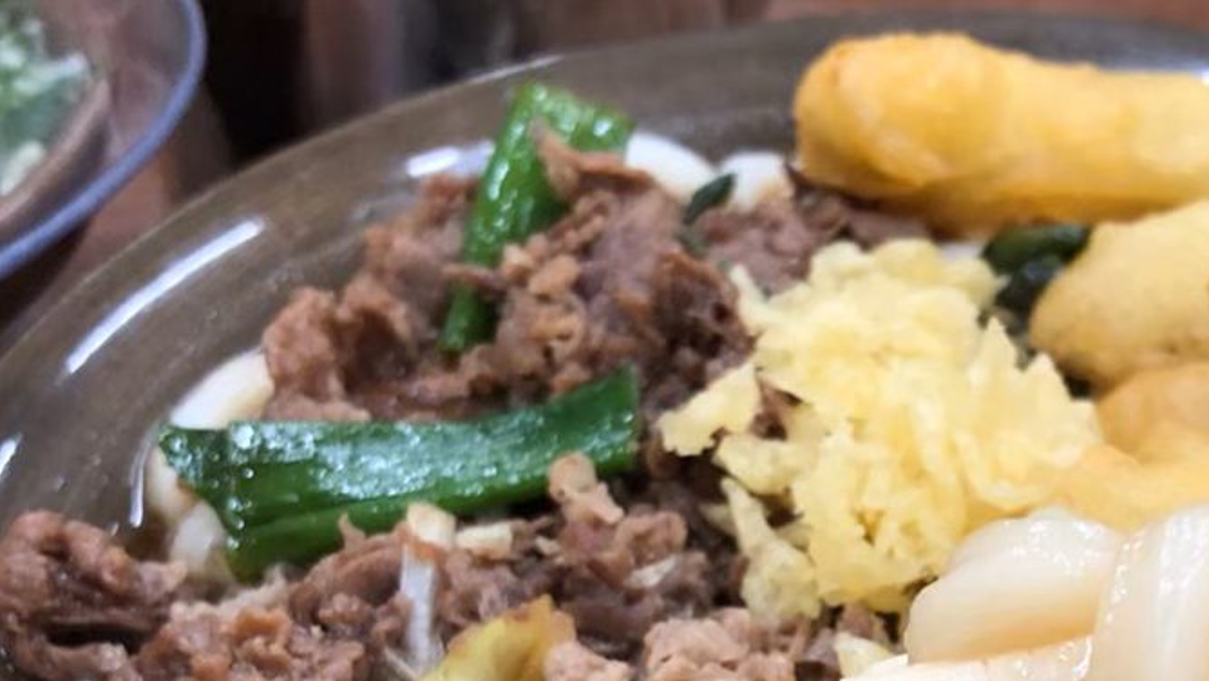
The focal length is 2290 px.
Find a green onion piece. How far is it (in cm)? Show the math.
Position in the image: (391, 468)
Opposite edges: (205, 498), (634, 430)
Span in the image = √((634 - 205)² + (498 - 430)²) = 434 px
True span ≈ 5.2 cm
Depth = focal length · true span / span in the image = 2290 · 5.2 / 434 = 27.4 cm
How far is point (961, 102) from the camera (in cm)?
31.1
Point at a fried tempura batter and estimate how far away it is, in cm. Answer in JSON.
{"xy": [1039, 133], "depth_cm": 31.3}
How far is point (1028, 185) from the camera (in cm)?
31.6
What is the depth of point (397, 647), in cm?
26.1
